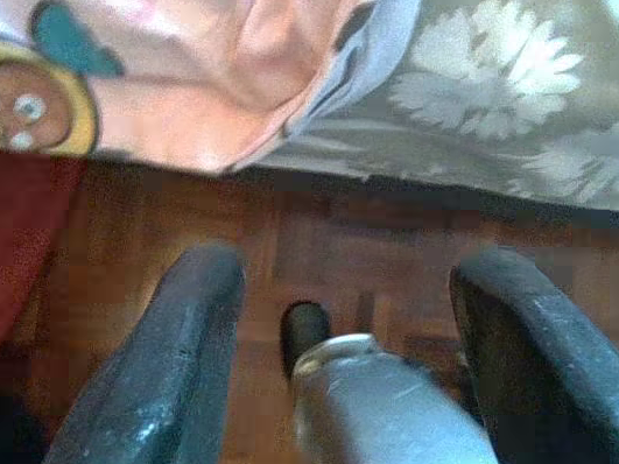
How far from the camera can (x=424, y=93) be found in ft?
1.033

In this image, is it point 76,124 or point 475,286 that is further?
point 76,124

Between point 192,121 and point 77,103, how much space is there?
70mm

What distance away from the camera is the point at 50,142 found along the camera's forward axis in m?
0.303

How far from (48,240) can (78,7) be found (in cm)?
40.2

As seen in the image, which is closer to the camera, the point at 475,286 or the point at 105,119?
the point at 475,286

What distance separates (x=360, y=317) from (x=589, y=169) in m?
0.363

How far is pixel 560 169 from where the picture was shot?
401 millimetres

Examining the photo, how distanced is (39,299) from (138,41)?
1.621 feet

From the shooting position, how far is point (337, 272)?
67.3 cm

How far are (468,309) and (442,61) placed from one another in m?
0.244

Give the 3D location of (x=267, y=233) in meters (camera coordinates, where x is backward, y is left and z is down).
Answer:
(-0.670, 0.061, 0.003)

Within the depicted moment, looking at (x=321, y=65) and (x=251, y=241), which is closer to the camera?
(x=321, y=65)

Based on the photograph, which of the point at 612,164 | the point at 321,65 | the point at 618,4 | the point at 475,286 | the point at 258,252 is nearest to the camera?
the point at 475,286

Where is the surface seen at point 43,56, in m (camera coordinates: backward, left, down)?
(-0.270, 0.151, -0.100)

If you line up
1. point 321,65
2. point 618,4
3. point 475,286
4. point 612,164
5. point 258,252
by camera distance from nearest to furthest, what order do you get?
point 475,286 → point 321,65 → point 618,4 → point 612,164 → point 258,252

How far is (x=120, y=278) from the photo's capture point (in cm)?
64.7

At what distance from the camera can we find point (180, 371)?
0.197ft

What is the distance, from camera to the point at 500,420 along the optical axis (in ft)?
0.255

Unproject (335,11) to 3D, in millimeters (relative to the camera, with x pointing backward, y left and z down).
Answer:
(-229, -12, -106)

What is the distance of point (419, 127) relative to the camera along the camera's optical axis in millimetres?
353

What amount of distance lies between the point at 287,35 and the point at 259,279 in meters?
0.453

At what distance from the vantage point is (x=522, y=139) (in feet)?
1.164
